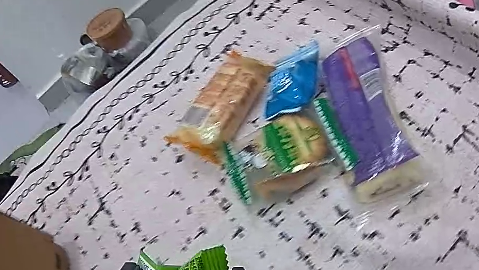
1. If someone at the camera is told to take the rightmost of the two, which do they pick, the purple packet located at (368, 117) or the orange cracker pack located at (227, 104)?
the purple packet
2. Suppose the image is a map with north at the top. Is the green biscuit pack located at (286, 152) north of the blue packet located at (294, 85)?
no
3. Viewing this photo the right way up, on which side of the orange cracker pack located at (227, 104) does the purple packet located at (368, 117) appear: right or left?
right
